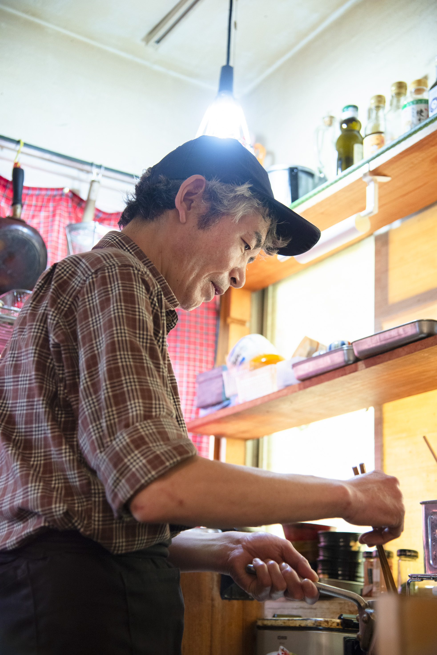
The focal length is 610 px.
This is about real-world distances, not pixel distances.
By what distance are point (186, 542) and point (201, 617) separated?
402 millimetres

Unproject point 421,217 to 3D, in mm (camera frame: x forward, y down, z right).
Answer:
(1938, -348, 640)

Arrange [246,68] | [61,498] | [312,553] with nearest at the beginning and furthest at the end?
1. [61,498]
2. [312,553]
3. [246,68]

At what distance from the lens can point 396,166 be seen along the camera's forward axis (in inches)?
67.8

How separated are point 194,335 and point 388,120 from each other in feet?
3.62

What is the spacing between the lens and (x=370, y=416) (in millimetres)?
2004

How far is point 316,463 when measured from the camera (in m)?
2.17

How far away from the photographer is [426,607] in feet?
1.48

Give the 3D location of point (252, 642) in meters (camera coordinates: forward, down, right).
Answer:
(1.55, 0.79, 0.09)

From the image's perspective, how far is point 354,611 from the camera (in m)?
1.56

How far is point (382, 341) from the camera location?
152 cm

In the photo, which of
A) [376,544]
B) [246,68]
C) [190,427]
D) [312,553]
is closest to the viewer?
[376,544]

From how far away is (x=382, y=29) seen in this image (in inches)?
87.1

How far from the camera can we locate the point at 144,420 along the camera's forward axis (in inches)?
28.3

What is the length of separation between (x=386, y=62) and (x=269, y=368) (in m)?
1.16

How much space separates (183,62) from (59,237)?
3.40ft

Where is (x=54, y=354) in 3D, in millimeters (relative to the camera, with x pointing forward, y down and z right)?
(843, 36, -225)

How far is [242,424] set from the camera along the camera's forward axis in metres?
2.22

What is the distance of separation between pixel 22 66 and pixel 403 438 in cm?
206

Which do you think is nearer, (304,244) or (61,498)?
(61,498)

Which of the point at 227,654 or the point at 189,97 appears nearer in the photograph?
the point at 227,654

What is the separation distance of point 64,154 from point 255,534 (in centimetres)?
183

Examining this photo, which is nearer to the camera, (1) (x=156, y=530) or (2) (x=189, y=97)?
(1) (x=156, y=530)
